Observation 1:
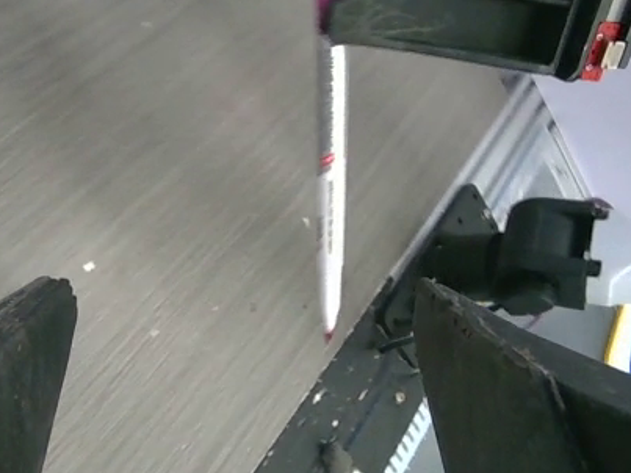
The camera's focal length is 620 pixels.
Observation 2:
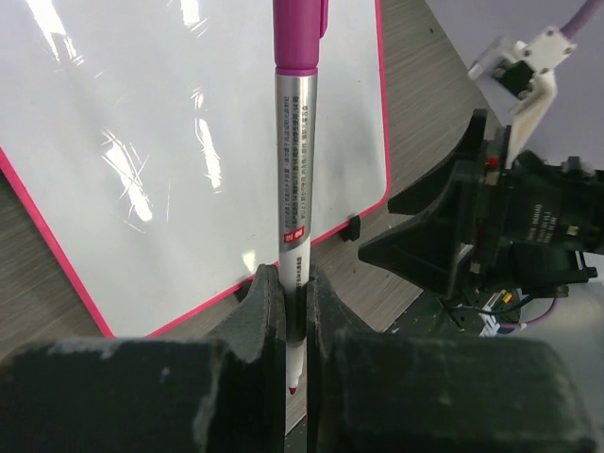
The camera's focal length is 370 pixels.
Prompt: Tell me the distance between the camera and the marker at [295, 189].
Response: 101 mm

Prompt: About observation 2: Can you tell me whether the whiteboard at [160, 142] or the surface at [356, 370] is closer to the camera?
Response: the surface at [356, 370]

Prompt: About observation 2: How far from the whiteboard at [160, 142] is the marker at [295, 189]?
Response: 216 mm

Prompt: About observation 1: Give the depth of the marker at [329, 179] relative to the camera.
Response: 238 mm

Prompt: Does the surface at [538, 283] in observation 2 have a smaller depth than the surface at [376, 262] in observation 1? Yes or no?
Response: yes

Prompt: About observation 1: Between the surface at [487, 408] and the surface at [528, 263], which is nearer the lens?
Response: the surface at [487, 408]

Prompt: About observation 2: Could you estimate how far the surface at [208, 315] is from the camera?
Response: 374 mm

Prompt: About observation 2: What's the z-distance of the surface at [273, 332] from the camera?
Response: 81 mm

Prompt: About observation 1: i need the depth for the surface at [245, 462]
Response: 435 mm

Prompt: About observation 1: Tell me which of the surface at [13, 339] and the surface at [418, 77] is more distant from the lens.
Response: the surface at [418, 77]

